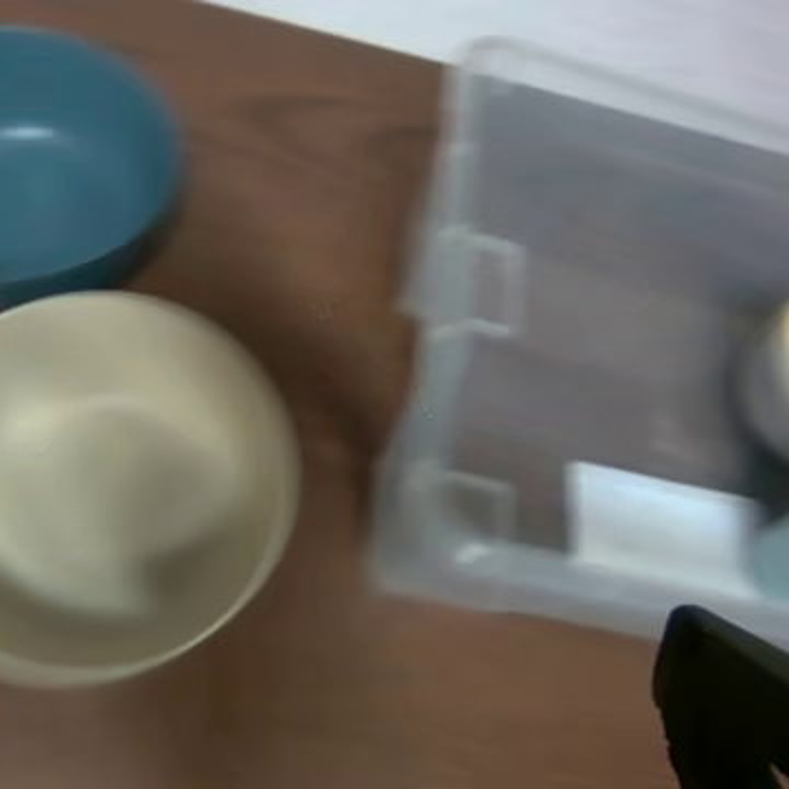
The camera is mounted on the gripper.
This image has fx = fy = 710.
### For alignment with the container at column 636, row 218, is a rightward move of the end effector required? Return a boolean.
true

### How far is the blue bowl at column 7, row 141 from the end effector fingertips (cm)?
approx. 43.0 cm

### gripper pushed 18 cm where it points... still short of the container at column 636, row 218? Return a boolean.
true

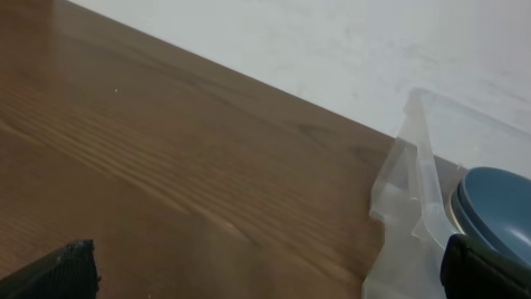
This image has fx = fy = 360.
### For alignment with the container at column 452, row 140, is a rightward move of the end effector required? Return a boolean.
true

### How far is the blue bowl at column 513, row 214 from the end effector fingertips (cm)?
approx. 39.2 cm

### gripper pushed 20 cm where it points... still short of the container at column 452, row 140? Return a boolean.
true

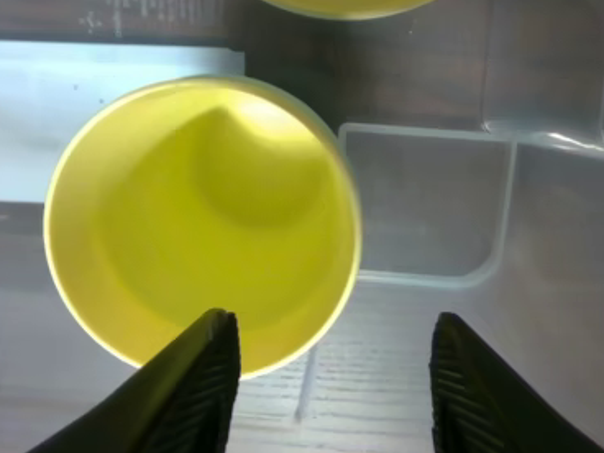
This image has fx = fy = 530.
### For alignment with the yellow bowl at column 204, row 202, is a rightward move of the end effector required? Return a boolean.
false

### gripper pushed 20 cm where it points... still short of the yellow bowl at column 204, row 202? Return a boolean.
false

